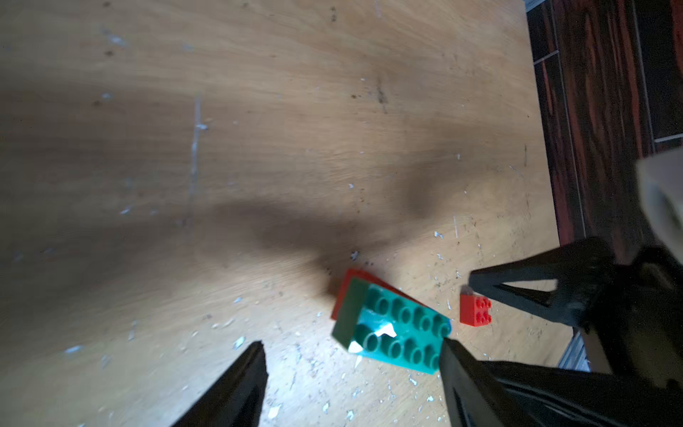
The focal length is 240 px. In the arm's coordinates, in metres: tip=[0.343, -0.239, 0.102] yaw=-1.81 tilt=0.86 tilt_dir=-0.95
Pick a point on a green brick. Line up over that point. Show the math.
Green brick: at (373, 307)
Going straight down, the gripper lands at: (271, 309)
Gap right in the picture ≈ 0.031 m
Gap up in the picture ≈ 0.010 m
Picture right, in the arm's axes = (cos(yaw), sin(yaw)) = (cos(-1.81), sin(-1.81)) = (-0.237, -0.972)
Picture up, in the arm's axes = (-sin(yaw), cos(yaw)) = (0.972, -0.237)
Move = gap right × picture right + gap up × picture up = 0.031 × (-0.237, -0.972) + 0.010 × (0.972, -0.237) = (0.002, -0.033) m
Goal = tip + move = (0.343, -0.239) + (0.002, -0.033) = (0.345, -0.272) m
Length of the move = √(0.002² + (-0.033)²) = 0.033 m
Lined up to begin with (within 0.02 m)? 0.033 ≥ 0.02, so no
